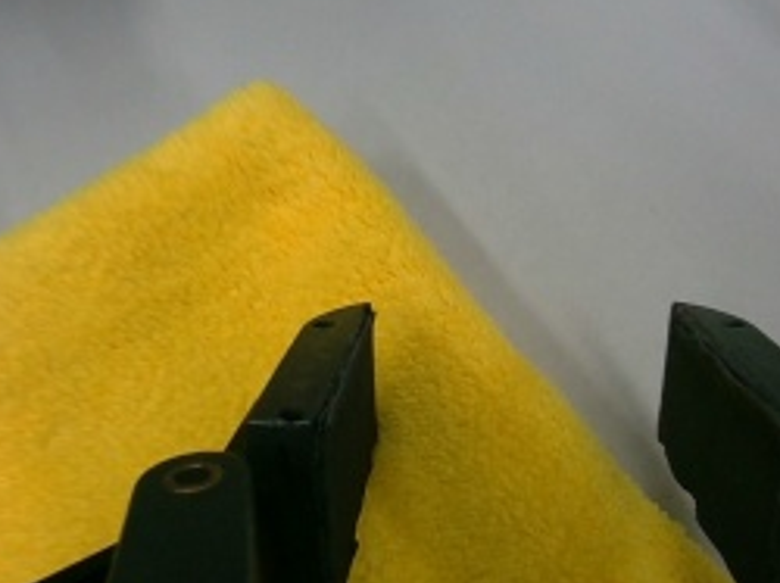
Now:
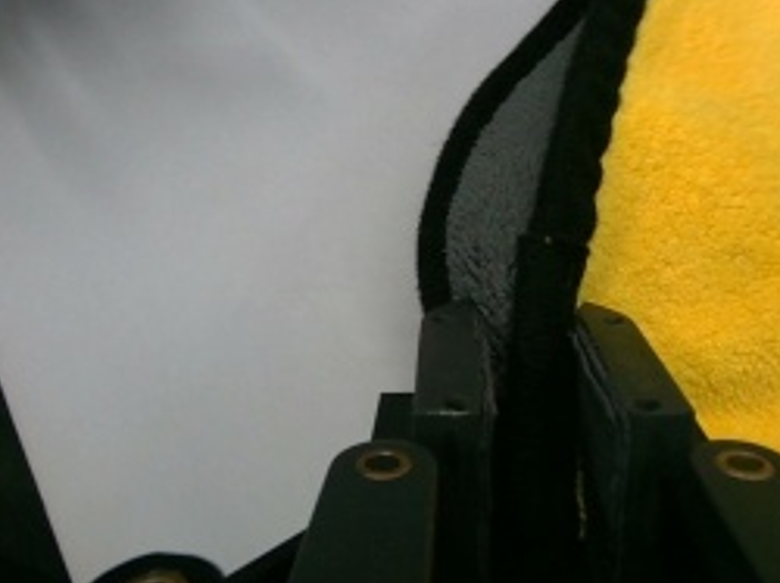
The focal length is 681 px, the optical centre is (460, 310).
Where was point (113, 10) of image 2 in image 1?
out of view
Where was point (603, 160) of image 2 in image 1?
hidden
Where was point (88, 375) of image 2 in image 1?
out of view
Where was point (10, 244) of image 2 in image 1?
out of view
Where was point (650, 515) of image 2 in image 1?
on the gripper
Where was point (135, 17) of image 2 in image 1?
out of view
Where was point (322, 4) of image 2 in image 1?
[84, 87]
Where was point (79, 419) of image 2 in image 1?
out of view
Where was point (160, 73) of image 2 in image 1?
out of view
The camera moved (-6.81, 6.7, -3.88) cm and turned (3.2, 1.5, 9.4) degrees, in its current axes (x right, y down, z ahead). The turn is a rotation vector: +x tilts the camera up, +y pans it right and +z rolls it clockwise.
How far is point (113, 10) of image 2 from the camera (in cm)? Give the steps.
In image 1: out of view, so can't triangulate
Estimated depth ~ 23.3 cm
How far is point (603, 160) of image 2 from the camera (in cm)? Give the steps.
In image 1: hidden, so can't triangulate
Estimated depth ~ 15.3 cm
